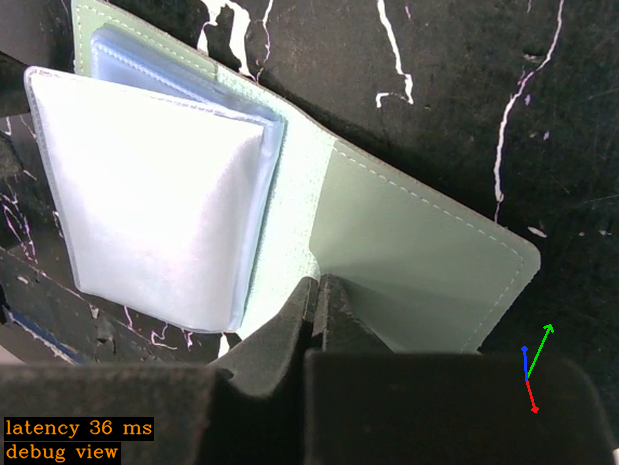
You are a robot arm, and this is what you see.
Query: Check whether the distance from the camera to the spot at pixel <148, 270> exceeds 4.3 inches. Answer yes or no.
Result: yes
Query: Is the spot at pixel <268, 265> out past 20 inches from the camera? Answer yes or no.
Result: no
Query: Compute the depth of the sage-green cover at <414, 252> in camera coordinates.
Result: 4.9 inches
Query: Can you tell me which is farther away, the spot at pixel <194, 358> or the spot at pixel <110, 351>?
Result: the spot at pixel <110, 351>
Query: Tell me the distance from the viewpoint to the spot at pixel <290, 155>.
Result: 5.3 inches
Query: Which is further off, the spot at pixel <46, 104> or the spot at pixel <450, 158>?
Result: the spot at pixel <46, 104>
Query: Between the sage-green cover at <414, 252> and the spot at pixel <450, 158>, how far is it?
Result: 1.1 inches
